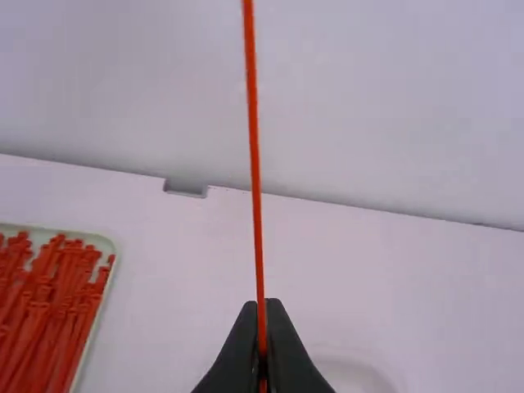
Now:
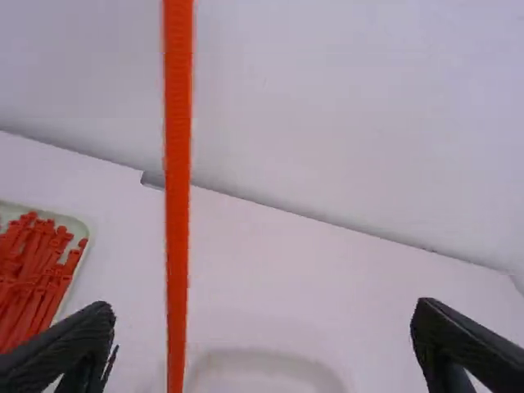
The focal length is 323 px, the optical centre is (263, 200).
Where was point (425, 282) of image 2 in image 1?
[480, 261]
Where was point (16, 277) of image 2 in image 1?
[50, 300]
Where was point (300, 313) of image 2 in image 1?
[340, 310]
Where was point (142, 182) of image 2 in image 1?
[165, 189]
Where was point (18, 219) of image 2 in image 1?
[48, 243]
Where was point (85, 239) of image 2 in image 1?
[113, 256]
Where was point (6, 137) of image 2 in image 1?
[33, 163]
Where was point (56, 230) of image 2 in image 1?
[84, 249]
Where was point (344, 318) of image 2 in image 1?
[389, 310]
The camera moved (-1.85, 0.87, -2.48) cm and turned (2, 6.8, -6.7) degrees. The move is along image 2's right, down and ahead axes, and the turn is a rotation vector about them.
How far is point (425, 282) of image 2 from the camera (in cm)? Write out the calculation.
In image 1: (480, 261)
Lens distortion: small
Without the rotation = (480, 261) rotated by (-2, -6.8, 6.7) degrees = (421, 290)
Shift in y = 290 - 282 = 8 px, too small to triangulate
Depth ~ 59.6 cm
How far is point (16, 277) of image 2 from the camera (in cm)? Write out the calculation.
In image 1: (50, 300)
Lens distortion: small
Without the rotation = (50, 300) rotated by (-2, -6.8, 6.7) degrees = (-25, 292)
Shift in x = -25 - 16 = -41 px
Pixels from centre = -25 - 263 = -288 px
Depth = (focal length * move right - pixels from centre * move ahead) / shift = (323 * (-1.85) - (-288) * (-2.48)) / (-41) = (-597.55 - 714.24) / (-41) = -1311.79 / (-41) = 32.0 cm
